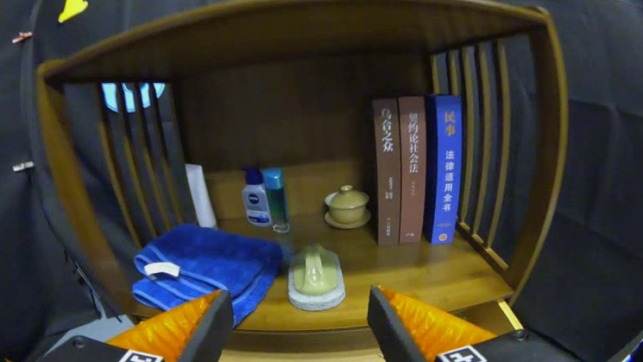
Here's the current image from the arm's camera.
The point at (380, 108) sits 0.388 m from the camera.
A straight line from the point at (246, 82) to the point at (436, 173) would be 0.408 m long.
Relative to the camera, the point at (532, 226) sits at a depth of 0.263 m.
